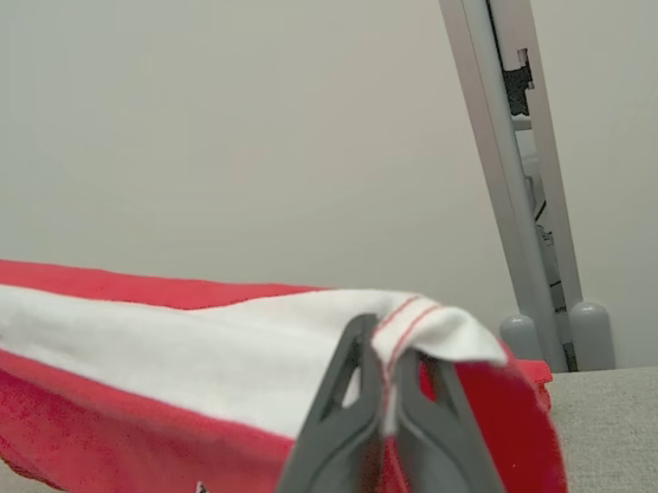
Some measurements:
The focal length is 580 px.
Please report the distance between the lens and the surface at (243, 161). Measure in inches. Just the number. 24.2
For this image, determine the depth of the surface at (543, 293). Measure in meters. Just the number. 0.580
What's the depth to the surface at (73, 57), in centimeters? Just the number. 62.4
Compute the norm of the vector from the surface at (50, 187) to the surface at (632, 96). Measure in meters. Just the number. 0.645
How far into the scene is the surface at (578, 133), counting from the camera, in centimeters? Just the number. 48.9
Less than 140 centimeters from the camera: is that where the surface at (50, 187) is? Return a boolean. True
